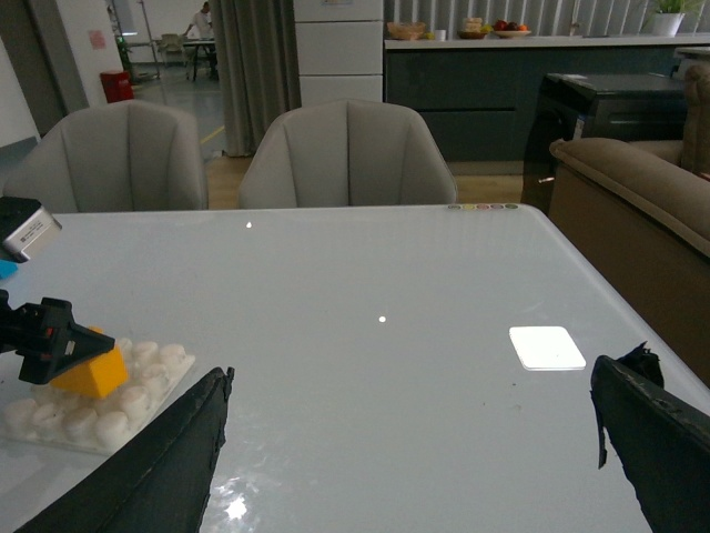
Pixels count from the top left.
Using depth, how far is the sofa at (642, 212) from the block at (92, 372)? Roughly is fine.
125 cm
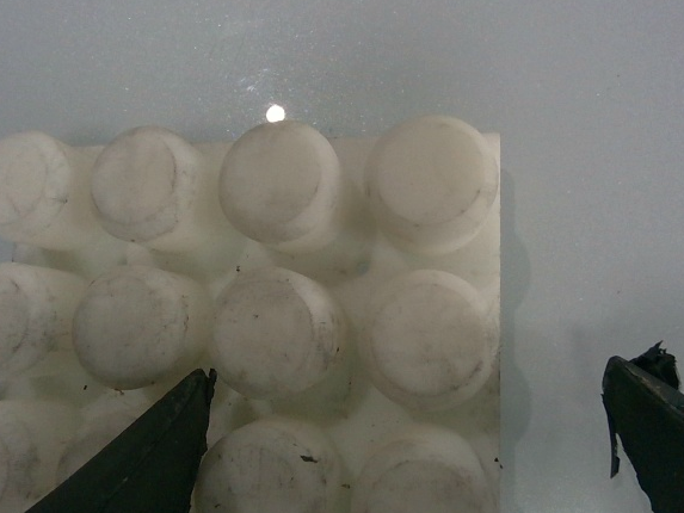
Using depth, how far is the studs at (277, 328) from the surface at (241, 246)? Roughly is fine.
3 cm
